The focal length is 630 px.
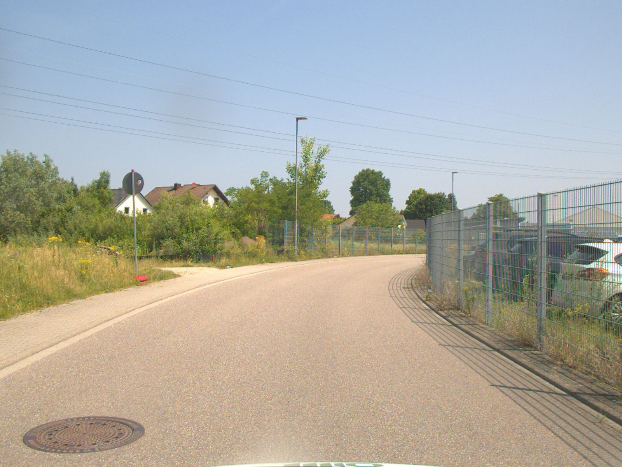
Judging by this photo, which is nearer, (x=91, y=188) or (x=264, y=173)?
(x=264, y=173)

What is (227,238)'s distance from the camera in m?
28.8

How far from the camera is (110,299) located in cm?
1289

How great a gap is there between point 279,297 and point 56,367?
27.3ft

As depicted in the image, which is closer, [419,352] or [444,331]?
[419,352]

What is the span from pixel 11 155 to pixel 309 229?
34.0 meters

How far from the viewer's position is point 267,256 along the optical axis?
1220 inches

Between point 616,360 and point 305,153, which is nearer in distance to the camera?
point 616,360

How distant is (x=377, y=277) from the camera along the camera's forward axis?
2307 cm

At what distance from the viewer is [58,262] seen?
14296 millimetres

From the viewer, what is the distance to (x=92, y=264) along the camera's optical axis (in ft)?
52.3

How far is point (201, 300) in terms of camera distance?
13.7 metres

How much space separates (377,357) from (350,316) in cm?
393

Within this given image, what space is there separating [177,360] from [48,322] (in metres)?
3.23

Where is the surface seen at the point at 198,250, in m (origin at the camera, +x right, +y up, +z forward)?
(-4.97, -0.74, 27.78)

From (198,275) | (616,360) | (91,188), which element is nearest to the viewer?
(616,360)

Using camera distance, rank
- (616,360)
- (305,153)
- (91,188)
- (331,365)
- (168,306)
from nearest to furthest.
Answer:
(616,360) < (331,365) < (168,306) < (305,153) < (91,188)

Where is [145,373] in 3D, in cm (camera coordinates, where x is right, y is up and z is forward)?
(-176, -142, 665)

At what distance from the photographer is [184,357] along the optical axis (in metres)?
7.45

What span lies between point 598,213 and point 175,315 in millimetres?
7033

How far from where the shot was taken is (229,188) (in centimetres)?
3677

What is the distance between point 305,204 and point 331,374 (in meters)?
27.9

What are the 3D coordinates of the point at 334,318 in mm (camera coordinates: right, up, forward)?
(421, -1470, 11397)
